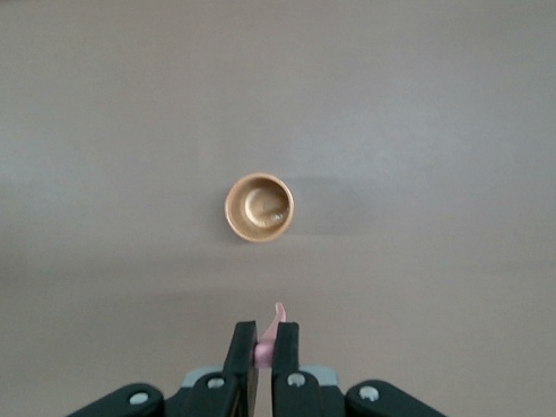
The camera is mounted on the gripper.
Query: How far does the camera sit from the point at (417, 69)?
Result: 0.617 m
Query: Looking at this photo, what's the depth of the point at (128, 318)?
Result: 0.665 m
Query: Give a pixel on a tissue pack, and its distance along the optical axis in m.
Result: This photo doesn't show any tissue pack.
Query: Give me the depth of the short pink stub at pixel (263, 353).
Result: 0.150 m
